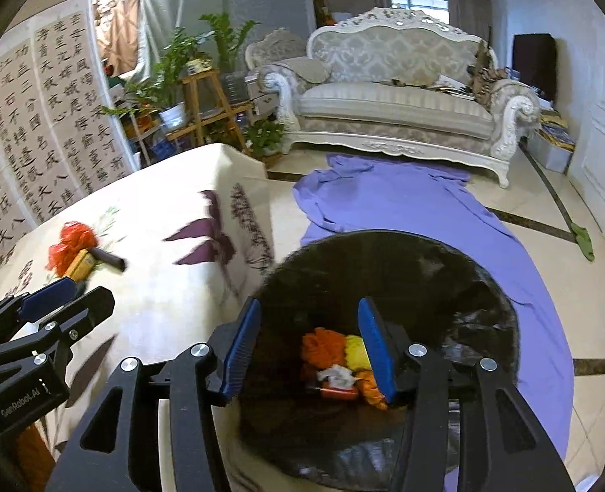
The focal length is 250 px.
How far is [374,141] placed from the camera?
143.9cm

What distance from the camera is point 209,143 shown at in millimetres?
1347

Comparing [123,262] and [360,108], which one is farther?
[360,108]

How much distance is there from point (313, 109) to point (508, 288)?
1.486m

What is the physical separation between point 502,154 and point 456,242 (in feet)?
2.515

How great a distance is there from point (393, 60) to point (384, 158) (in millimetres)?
892

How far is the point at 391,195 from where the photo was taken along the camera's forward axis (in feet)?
4.031

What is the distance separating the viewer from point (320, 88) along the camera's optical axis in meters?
1.416

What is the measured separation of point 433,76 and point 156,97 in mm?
1936

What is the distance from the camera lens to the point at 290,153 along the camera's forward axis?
1.761 m

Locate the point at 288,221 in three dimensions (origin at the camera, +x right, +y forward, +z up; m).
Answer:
(-0.067, 1.215, 0.122)

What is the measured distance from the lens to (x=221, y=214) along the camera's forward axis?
0.891 ft

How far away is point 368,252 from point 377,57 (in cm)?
199.7

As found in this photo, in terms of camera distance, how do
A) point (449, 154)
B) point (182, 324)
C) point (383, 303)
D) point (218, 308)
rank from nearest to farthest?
point (182, 324) < point (218, 308) < point (383, 303) < point (449, 154)

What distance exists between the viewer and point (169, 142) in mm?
1406

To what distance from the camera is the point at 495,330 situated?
17.6 centimetres

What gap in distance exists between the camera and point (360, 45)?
1.495 metres

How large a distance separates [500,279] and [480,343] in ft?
2.797

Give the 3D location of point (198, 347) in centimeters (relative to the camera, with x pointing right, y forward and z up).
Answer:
(-3.6, 7.5, -3.5)

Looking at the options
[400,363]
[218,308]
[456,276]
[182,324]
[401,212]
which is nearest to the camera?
[400,363]

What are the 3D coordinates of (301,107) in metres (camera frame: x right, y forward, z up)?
(-0.014, 1.479, 0.927)

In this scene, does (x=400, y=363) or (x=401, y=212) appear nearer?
(x=400, y=363)

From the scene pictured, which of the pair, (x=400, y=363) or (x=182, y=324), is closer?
(x=400, y=363)
